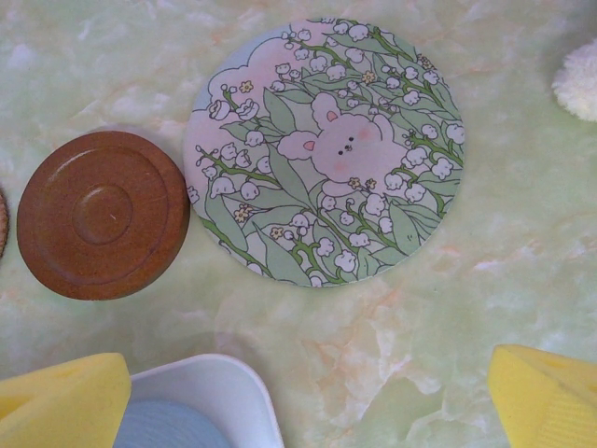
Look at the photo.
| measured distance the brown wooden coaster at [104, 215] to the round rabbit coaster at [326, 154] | 14.7 cm |
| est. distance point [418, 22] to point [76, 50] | 24.6 cm |
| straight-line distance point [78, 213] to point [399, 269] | 20.4 cm |
